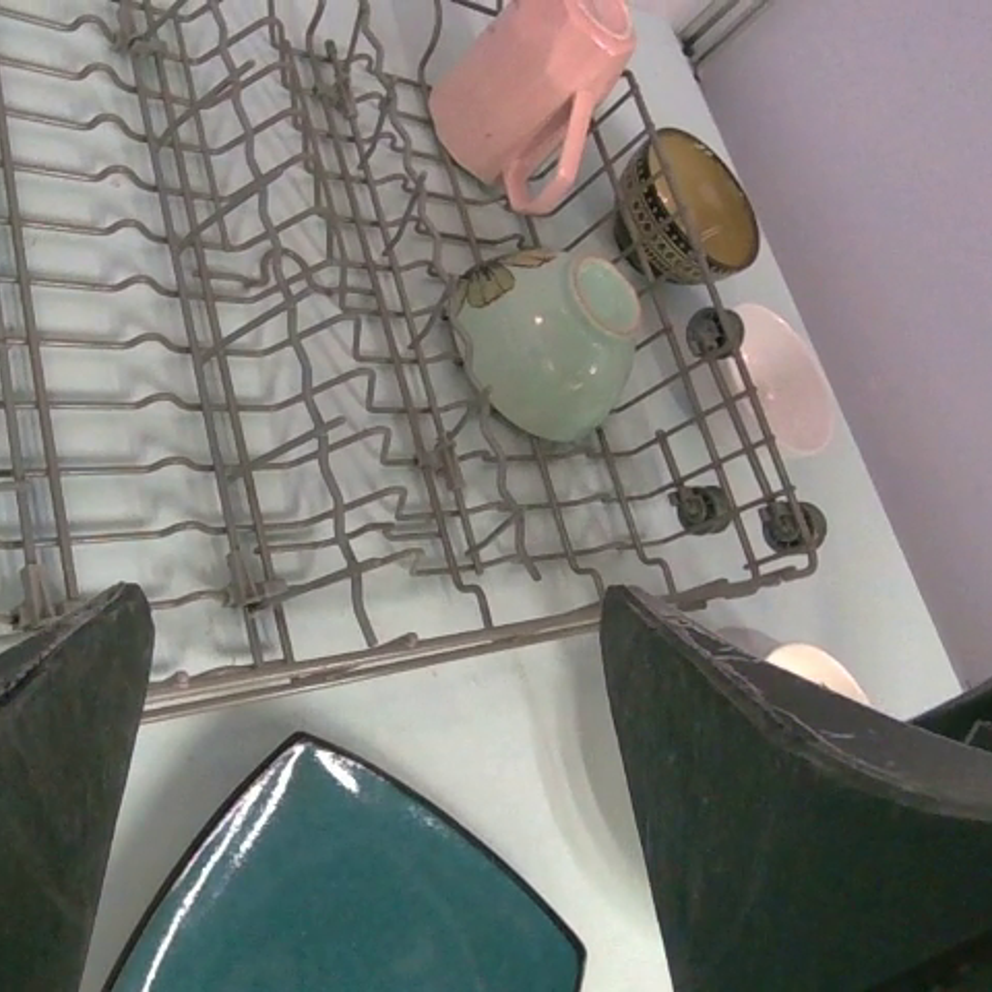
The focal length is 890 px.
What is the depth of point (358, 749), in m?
0.386
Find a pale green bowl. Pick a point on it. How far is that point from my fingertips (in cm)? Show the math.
Where the fingertips would meet: pixel (367, 604), depth ≈ 14.9 cm
Pale green bowl: pixel (544, 344), depth ≈ 48.0 cm
Forward = object depth − fingertip depth = 48.0 − 14.9 = 33.1 cm
Right of the fingertips ≈ 9.0 cm
Down from the fingertips ≈ -10.1 cm
Straight-line distance = √(forward² + right² + down²) = √(33.1² + 9.0² + (-10.1)²) = 35.8 cm
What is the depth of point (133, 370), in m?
0.391
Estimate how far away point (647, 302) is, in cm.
63.3
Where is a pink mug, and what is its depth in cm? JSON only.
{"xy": [521, 85], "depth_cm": 50.9}
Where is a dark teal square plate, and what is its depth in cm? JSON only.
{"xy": [348, 887], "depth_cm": 34.2}
